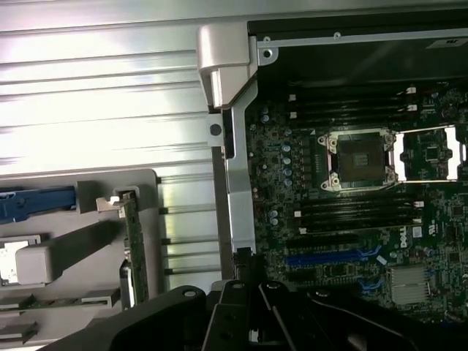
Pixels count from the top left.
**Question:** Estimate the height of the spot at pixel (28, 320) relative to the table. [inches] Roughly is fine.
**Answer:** 0 inches

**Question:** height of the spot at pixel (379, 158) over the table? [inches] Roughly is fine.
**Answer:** 1 inch

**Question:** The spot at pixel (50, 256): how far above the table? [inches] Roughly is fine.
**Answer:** 6 inches

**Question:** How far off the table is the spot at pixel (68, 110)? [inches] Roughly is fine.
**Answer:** 0 inches

